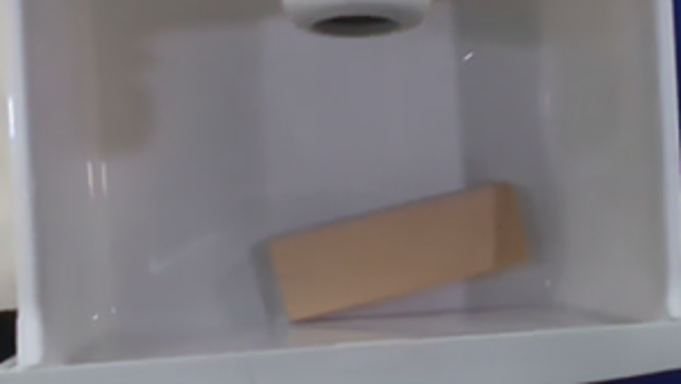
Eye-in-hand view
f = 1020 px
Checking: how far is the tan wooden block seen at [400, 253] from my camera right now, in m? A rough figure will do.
The tan wooden block seen at [400, 253] lies at roughly 0.32 m from the camera.
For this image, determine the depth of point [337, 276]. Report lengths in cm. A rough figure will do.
Seen from the camera, point [337, 276] lies at a depth of 31 cm.
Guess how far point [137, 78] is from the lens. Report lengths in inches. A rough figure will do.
Along the camera's viewing axis, point [137, 78] is 13 in out.
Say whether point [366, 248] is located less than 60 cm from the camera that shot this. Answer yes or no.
yes
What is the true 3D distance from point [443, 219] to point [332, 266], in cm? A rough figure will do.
Point [332, 266] lies at a distance from point [443, 219] of about 4 cm.
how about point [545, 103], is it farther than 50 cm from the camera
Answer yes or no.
no
